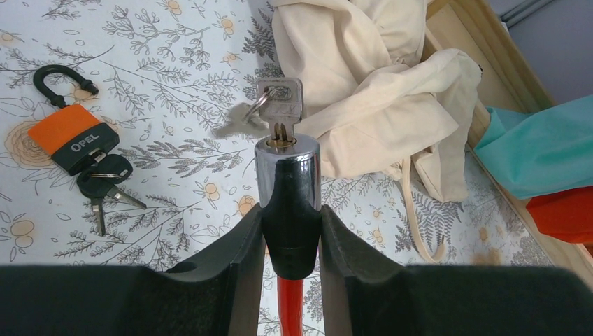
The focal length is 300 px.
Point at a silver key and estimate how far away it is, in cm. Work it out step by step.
Location: (280, 110)
Edges: (279, 78), (279, 141)
Apparent span = 141 − 78 = 63 px
Actual span ≈ 2.2 cm
Distance from the camera = focal length × actual span / apparent span = 300 × 2.2 / 63 = 10.5 cm
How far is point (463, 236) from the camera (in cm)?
43.4
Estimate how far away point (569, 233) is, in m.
0.419
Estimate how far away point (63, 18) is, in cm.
26.5
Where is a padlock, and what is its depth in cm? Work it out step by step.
Location: (77, 139)
Edges: (33, 77), (101, 157)
Apparent span = √((101 − 33)² + (157 − 77)²) = 105 px
Actual span ≈ 8.5 cm
Distance from the camera = focal length × actual span / apparent span = 300 × 8.5 / 105 = 24.3 cm
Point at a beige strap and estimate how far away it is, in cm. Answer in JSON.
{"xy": [408, 204], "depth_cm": 39.5}
